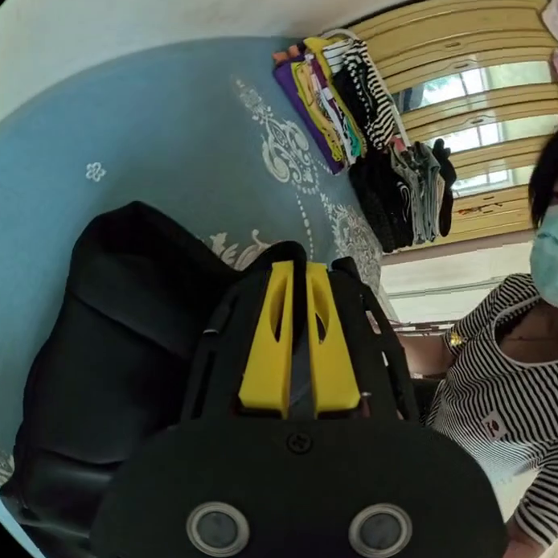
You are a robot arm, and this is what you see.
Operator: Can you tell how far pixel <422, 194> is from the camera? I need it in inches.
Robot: 30.8
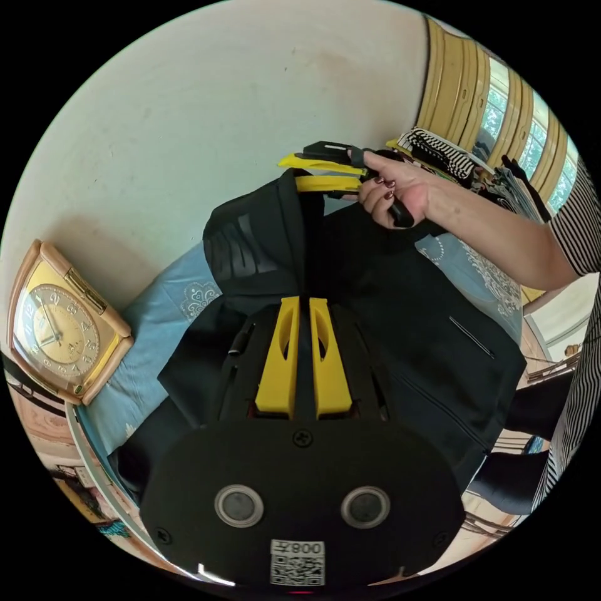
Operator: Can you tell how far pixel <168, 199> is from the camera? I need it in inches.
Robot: 12.6
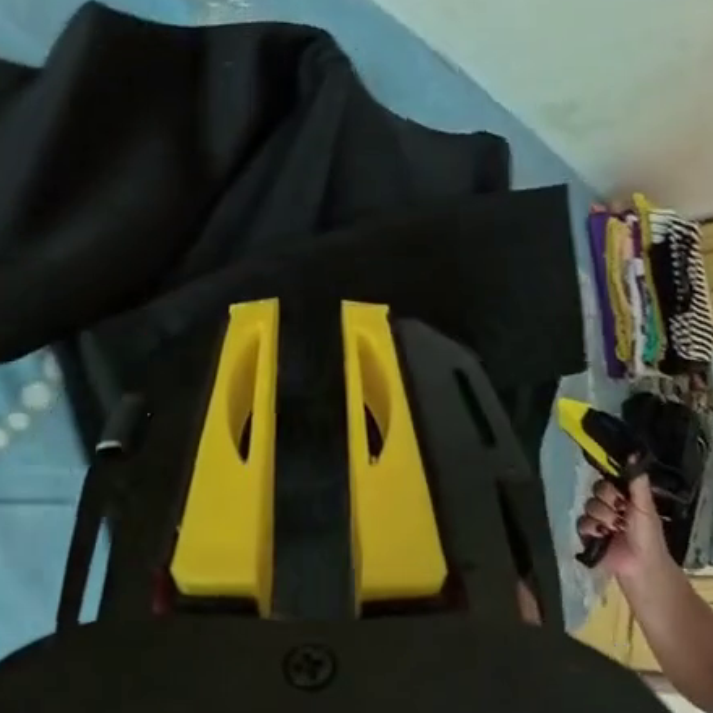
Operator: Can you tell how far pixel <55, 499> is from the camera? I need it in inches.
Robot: 8.5
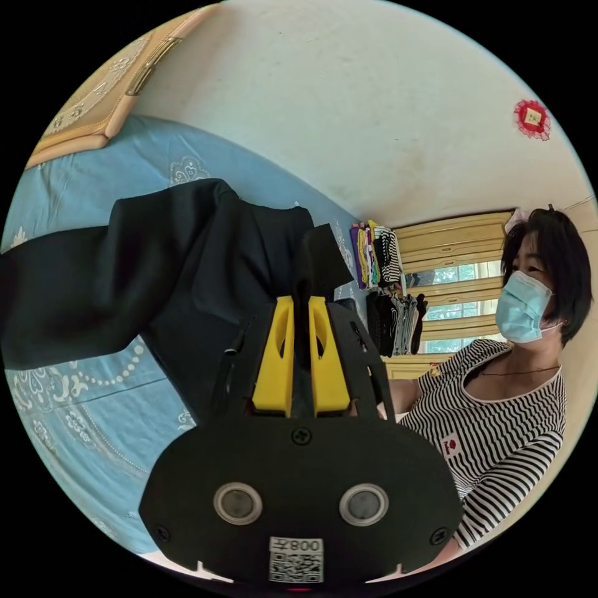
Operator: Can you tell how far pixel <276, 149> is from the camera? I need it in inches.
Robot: 17.8
